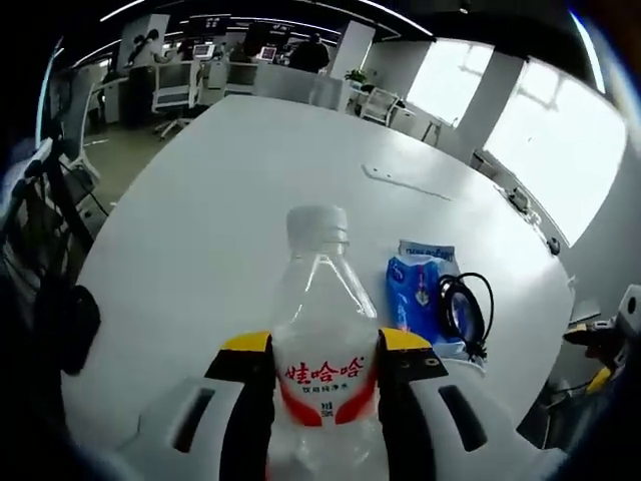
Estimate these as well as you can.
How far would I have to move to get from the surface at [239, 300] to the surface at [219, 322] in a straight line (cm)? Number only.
2.9

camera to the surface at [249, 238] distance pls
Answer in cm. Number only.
23.2

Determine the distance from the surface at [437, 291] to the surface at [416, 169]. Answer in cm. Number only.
48.2

